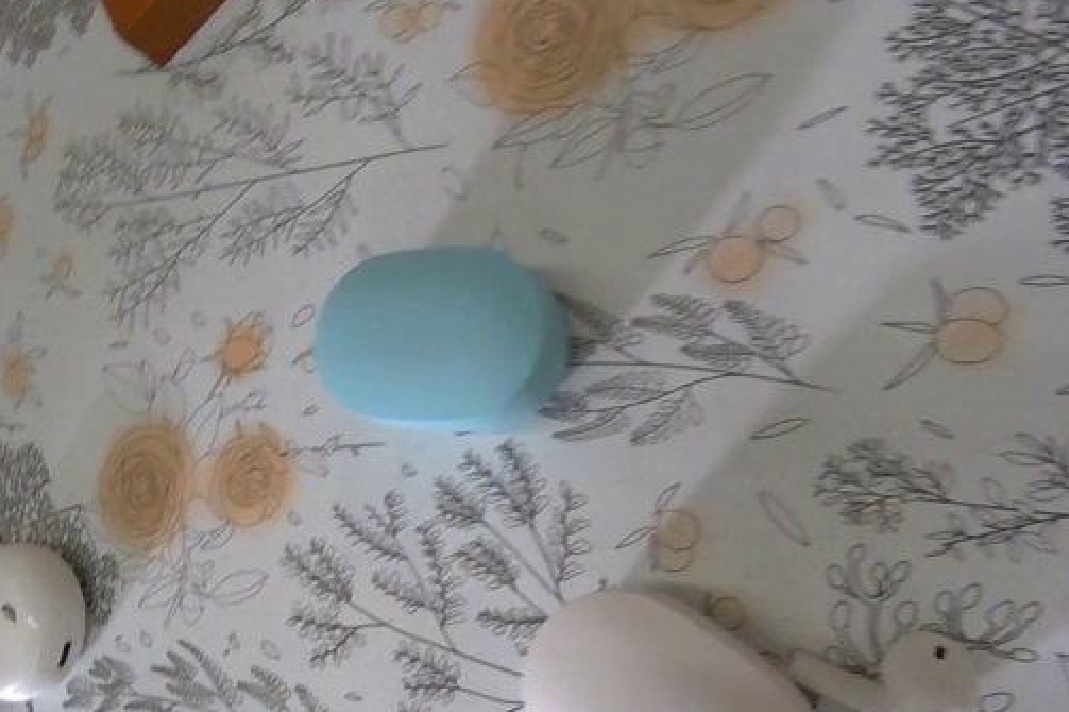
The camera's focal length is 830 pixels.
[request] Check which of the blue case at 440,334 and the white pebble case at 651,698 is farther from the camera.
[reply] the blue case
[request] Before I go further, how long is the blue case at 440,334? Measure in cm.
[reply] Roughly 6.0 cm at its longest.
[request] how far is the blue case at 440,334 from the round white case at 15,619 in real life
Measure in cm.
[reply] Roughly 16.2 cm.
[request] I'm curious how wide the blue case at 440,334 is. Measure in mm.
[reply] Just about 41 mm.
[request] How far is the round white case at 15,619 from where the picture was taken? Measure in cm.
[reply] 25.0 cm or so.
